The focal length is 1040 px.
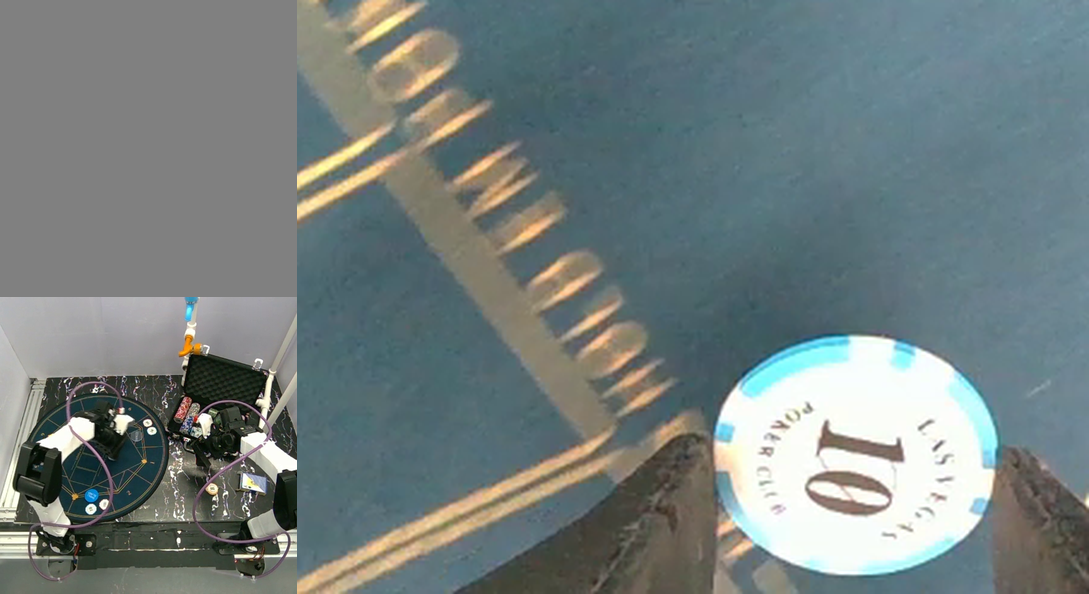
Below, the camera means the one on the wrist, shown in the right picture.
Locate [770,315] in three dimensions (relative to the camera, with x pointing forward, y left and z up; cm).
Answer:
(17.6, -1.4, -0.3)

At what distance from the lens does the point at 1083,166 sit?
16.3 cm

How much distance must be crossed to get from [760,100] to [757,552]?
8.9 cm

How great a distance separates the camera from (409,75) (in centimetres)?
16.0

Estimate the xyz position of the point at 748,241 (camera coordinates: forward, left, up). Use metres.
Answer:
(0.171, -0.010, 0.009)

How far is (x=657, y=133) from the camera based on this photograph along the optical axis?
16.3 centimetres

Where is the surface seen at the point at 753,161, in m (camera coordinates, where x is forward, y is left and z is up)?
(0.164, -0.010, 0.021)

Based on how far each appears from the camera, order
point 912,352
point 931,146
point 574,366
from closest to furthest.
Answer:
point 912,352 < point 931,146 < point 574,366

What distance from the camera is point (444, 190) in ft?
0.552

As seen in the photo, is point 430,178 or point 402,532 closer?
point 430,178

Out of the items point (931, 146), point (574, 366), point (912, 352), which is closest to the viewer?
point (912, 352)

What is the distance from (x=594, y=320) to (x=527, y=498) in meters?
0.039

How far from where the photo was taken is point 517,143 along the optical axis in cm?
16.4

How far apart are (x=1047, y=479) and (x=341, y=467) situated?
0.126 metres

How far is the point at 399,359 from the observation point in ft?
0.598

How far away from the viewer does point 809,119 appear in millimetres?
161

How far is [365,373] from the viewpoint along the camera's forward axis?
0.184 meters

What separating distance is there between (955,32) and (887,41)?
0.034ft

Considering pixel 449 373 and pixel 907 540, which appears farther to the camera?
pixel 449 373

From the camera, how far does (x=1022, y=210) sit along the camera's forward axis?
0.166 meters

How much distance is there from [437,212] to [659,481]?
0.068 meters

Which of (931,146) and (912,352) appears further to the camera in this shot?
(931,146)

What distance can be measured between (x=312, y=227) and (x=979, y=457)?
0.107 m
